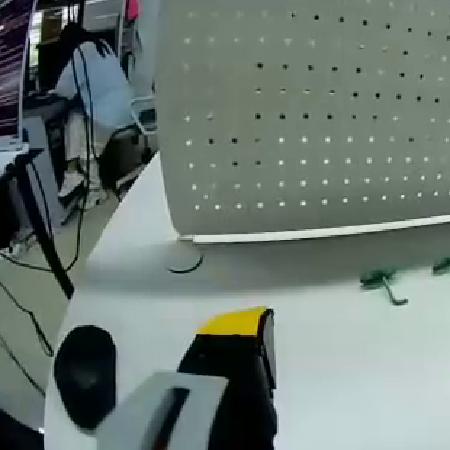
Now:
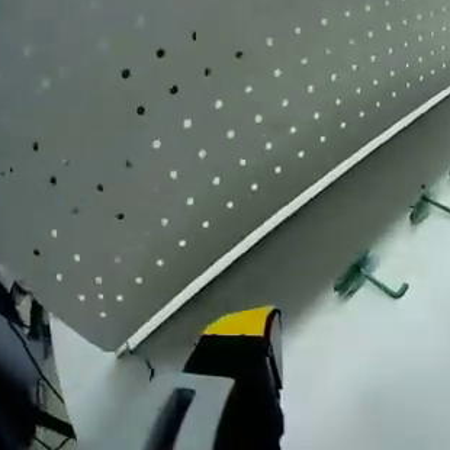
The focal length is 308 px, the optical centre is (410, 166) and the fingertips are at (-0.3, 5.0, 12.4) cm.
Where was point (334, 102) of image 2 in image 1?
[404, 177]
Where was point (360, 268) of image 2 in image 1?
[384, 278]
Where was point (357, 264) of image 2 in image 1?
[384, 275]
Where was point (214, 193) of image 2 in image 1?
[297, 189]
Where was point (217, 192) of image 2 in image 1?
[299, 190]
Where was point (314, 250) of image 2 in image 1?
[354, 257]
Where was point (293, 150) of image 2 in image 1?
[361, 194]
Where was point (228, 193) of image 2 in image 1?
[306, 195]
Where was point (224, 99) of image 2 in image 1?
[331, 137]
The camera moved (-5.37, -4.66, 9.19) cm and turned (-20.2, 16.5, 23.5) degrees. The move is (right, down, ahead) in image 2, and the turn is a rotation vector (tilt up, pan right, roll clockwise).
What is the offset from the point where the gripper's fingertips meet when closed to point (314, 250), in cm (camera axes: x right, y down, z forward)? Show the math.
In image 1: (354, 257)
Lens distortion: small
Without the rotation = (354, 257) rotated by (20.2, -16.5, -23.5) degrees = (284, 185)
Disparity in y = 185 - 250 = -65 px
Pixels from centre = 185 - 166 = 19 px
Depth = (focal length · move down - pixels from centre · move ahead) / disparity = (308 · (-4.66) - 19 · 9.19) / (-65) = (-1435.28 - 174.61) / (-65) = -1609.89 / (-65) = 24.8 cm
Right of the camera ≈ -8.3 cm
Down from the camera ≈ 7.2 cm
From the fingertips = (right, down, depth) - fingertips = (-8.3, 7.2, 24.8) - (-0.3, 5.0, 12.4) = (-8.0, 2.2, 12.4) cm
If I closed now, would that point be between the fingertips? no
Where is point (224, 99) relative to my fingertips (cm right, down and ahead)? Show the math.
In image 1: (331, 137)
Lens distortion: too large to triangulate
Depth ≈ 18.0 cm
Right of the camera ≈ -12.8 cm
Down from the camera ≈ -4.6 cm
From the fingertips = (right, down, depth) - fingertips = (-12.8, -4.6, 18.0) - (-0.3, 5.0, 12.4) = (-12.5, -9.6, 5.6) cm
If I closed now, would that point be between the fingertips? no
